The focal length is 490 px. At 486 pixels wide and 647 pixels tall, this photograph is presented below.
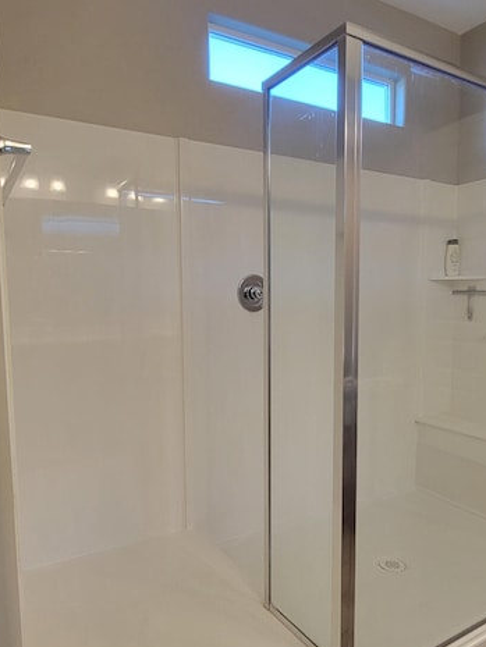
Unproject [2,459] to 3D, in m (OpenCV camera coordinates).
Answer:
(-0.33, 0.19, 0.68)

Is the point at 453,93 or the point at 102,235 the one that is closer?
the point at 102,235

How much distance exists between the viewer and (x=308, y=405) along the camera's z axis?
162cm

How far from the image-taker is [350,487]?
1342mm

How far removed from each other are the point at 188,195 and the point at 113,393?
86cm

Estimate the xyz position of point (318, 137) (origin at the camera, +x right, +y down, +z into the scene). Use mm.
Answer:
(246, -591, 1591)

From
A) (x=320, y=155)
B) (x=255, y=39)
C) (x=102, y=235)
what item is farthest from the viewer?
(x=255, y=39)

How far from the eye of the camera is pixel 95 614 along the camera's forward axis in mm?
1572

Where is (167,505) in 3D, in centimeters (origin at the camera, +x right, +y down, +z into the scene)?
(-32, 79, 207)

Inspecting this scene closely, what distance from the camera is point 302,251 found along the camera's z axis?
162cm

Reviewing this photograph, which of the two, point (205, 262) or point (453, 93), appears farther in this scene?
point (453, 93)

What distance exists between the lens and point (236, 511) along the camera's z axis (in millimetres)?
2187

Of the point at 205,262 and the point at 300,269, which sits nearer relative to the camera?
the point at 300,269

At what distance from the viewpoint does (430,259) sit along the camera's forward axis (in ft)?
8.65

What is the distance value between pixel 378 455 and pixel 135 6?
2.27 metres

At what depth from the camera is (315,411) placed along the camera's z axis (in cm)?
153

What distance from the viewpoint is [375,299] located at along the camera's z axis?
234cm

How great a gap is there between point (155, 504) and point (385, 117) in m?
2.06

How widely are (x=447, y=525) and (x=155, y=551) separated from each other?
138 centimetres

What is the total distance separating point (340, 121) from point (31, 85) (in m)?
1.15

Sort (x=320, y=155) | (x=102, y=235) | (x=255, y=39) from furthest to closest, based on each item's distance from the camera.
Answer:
(x=255, y=39)
(x=102, y=235)
(x=320, y=155)

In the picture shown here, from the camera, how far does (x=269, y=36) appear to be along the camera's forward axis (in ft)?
7.39

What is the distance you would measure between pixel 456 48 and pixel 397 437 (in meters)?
2.24
